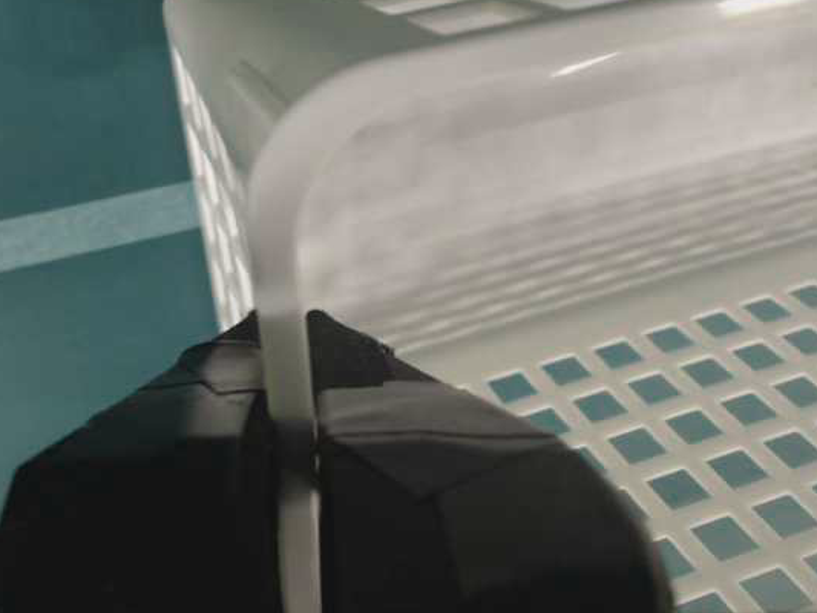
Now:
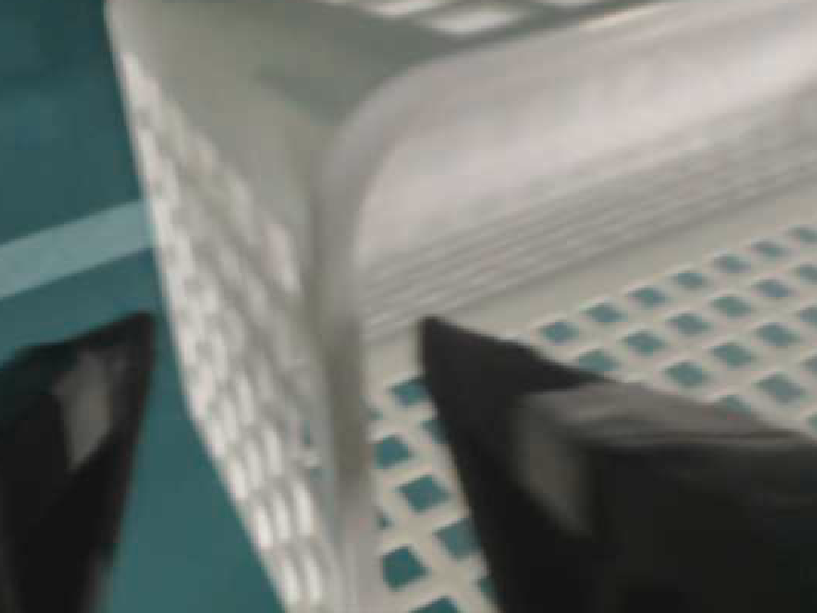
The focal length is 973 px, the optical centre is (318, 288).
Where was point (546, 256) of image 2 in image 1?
[653, 264]
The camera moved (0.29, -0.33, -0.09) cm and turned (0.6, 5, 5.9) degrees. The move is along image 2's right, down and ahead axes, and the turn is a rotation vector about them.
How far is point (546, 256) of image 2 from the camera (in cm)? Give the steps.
In image 1: (653, 264)
Lens distortion: small
With the camera's turn undone = (653, 264) rotated by (-0.6, -5, -5.9) degrees = (557, 246)
Shift in x = 557 - 546 = 11 px
Pixels from centre = 557 - 318 = 239 px
Depth = (focal length * move right - pixels from centre * move ahead) / shift = (973 * 0.29 - 239 * (-0.09)) / 11 = (282.17 - (-21.51)) / 11 = 303.68 / 11 = 27.6 cm
